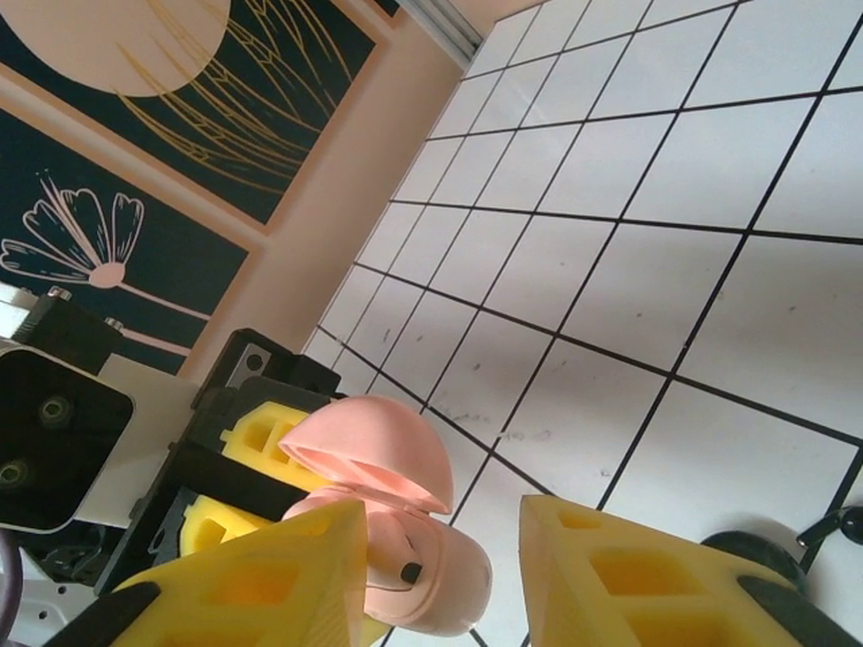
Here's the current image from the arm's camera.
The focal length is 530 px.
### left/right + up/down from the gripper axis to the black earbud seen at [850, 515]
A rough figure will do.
right by 7 inches / down by 4 inches

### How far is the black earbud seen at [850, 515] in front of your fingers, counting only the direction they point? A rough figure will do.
4 inches

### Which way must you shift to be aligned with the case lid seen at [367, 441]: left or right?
left

